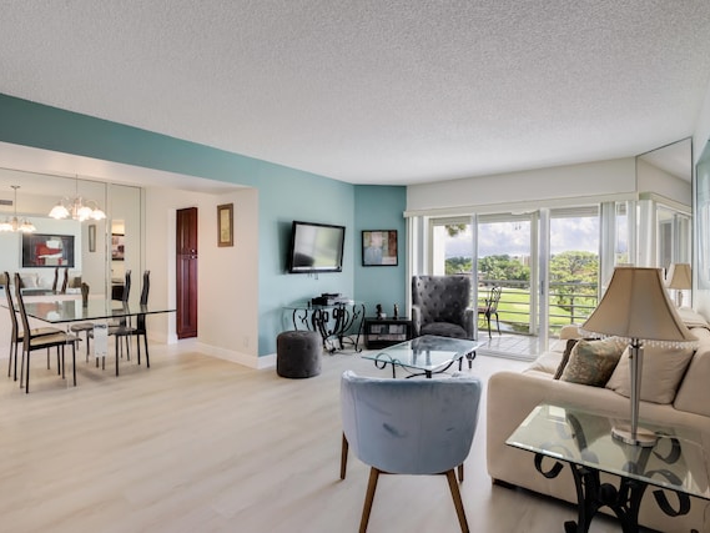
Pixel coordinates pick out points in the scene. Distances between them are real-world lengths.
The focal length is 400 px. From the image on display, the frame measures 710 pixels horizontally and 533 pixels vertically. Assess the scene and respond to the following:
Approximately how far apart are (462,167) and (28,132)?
4363mm

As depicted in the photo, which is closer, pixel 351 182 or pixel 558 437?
pixel 558 437

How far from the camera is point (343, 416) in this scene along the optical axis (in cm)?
202

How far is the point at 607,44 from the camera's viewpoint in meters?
2.17

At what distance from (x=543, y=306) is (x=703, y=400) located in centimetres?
342

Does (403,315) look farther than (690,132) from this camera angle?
Yes

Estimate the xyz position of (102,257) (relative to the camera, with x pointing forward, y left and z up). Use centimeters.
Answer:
(636, 403, 14)

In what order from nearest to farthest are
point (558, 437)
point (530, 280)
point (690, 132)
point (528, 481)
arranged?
point (558, 437) → point (528, 481) → point (690, 132) → point (530, 280)

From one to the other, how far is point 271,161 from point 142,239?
3.05m

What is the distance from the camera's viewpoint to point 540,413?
190cm

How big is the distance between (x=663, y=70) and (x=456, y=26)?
147cm

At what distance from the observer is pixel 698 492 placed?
4.19 feet

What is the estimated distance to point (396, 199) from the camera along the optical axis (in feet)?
20.6

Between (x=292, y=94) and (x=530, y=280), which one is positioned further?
(x=530, y=280)

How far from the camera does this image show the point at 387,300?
6.30m

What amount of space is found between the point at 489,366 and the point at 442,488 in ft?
9.35

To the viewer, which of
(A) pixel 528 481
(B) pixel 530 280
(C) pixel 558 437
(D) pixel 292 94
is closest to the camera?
(C) pixel 558 437

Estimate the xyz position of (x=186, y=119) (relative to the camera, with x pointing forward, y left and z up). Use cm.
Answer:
(339, 143, 125)

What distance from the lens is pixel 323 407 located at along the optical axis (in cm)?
353

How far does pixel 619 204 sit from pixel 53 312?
6497 mm

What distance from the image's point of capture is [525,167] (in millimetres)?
5080

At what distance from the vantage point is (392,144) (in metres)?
4.05

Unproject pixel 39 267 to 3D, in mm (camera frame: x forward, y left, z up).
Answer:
(5767, 4576, -18)
